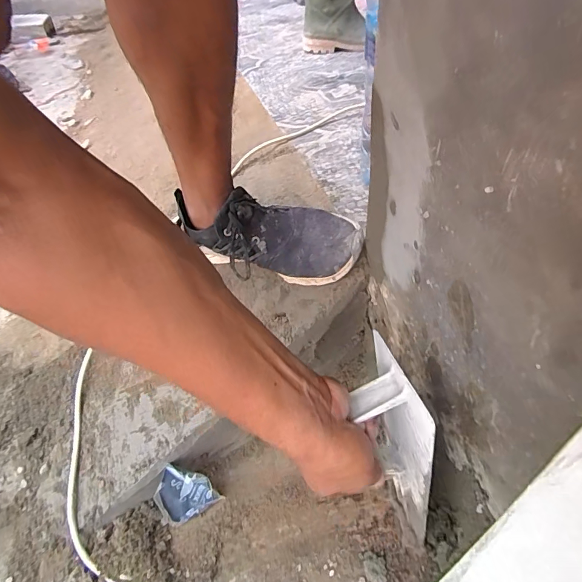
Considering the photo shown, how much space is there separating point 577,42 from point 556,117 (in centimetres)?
3.3

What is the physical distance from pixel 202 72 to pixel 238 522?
0.51 m

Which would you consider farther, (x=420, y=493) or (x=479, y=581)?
(x=420, y=493)

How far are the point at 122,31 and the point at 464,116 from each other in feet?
1.09

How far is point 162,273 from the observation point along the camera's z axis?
25.6 centimetres

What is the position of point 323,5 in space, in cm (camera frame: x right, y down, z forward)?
(8.2, -72.6, 106.5)

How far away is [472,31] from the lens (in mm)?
258

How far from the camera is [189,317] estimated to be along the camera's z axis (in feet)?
0.86

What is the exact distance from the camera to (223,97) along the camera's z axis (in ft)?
1.51

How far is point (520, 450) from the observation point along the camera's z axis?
30.4cm

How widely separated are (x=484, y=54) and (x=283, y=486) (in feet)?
1.66

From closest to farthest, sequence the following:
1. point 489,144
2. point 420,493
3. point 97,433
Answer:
point 489,144
point 420,493
point 97,433

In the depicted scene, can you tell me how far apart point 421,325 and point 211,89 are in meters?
0.33

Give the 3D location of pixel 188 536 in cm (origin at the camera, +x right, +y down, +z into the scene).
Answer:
(-12.4, 29.8, 49.9)

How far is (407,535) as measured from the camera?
47.2 cm

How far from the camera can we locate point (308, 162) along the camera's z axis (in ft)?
2.37

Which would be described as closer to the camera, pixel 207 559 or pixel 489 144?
pixel 489 144

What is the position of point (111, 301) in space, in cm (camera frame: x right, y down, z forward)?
(-10.3, 0.6, 23.7)

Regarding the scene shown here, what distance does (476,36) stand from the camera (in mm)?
255

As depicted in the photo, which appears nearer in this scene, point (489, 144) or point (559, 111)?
point (559, 111)

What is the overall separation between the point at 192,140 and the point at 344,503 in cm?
47.4

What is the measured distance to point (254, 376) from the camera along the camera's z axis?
11.29 inches

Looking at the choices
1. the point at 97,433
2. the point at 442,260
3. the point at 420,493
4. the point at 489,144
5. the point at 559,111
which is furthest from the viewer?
the point at 97,433
